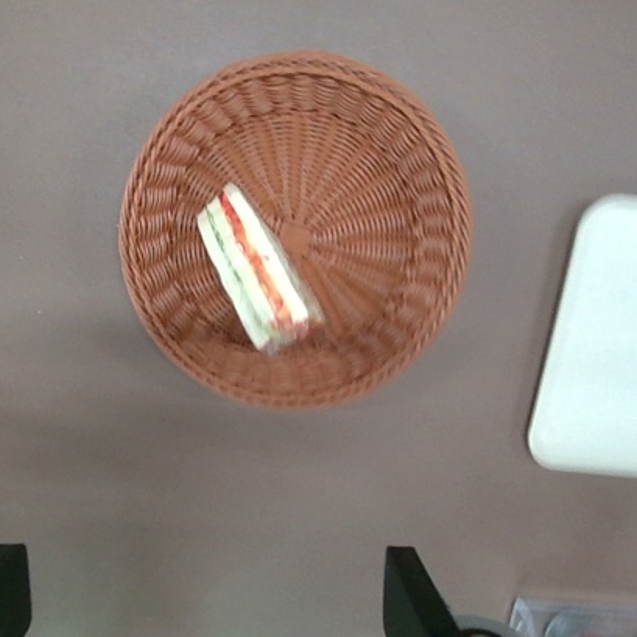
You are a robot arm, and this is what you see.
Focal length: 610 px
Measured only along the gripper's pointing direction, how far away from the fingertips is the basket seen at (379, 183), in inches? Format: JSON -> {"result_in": 15.6}
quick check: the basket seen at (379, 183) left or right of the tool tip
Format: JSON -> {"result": "right"}
